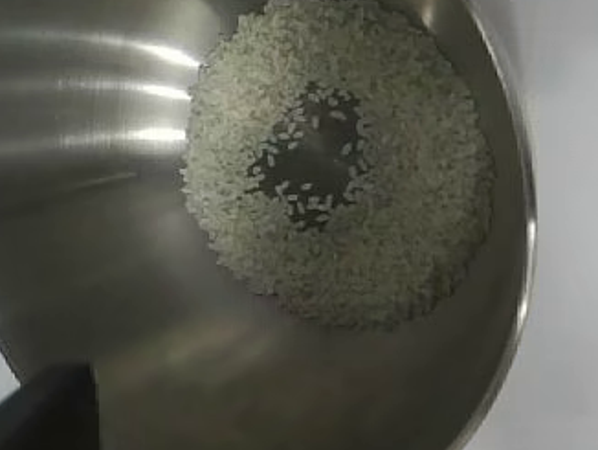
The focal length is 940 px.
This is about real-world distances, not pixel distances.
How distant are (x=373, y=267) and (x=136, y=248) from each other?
3.62 inches

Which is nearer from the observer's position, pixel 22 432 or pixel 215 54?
pixel 22 432

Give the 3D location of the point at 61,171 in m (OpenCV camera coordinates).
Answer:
(-0.087, -0.020, 0.348)

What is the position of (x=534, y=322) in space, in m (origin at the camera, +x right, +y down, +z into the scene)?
(0.082, 0.034, 0.327)

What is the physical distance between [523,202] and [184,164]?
0.591 feet

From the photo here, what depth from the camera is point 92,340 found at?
342mm

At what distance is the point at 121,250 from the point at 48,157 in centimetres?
4.5

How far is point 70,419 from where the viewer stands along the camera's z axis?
111 millimetres

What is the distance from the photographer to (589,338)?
31.9cm

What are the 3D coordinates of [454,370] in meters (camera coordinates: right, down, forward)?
(0.048, 0.045, 0.293)

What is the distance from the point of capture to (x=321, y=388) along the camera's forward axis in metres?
0.34

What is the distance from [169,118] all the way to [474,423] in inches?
7.27

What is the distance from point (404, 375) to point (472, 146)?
81mm

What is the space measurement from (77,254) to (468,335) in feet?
0.48

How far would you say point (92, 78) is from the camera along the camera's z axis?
34.7 cm

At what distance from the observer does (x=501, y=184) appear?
1.002ft

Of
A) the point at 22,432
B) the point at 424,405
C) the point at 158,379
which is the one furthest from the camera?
the point at 158,379

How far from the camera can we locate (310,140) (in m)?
0.35

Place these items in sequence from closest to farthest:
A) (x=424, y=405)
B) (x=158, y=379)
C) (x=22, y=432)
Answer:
(x=22, y=432)
(x=424, y=405)
(x=158, y=379)

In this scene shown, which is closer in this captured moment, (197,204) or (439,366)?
(439,366)

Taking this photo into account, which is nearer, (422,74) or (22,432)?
(22,432)

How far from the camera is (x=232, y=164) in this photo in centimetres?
36.8

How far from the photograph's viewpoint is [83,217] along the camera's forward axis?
35.3cm
